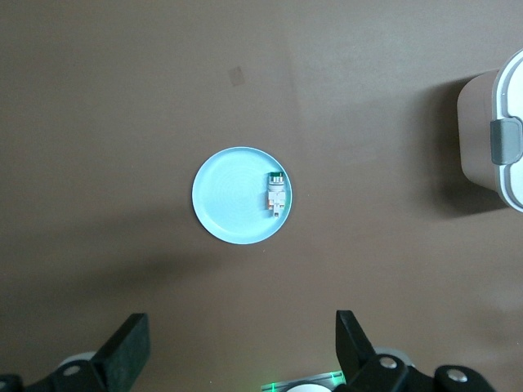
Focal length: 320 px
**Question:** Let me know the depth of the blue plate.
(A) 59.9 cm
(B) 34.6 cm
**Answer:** (A) 59.9 cm

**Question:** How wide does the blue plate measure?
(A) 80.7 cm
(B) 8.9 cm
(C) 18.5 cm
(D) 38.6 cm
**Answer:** (C) 18.5 cm

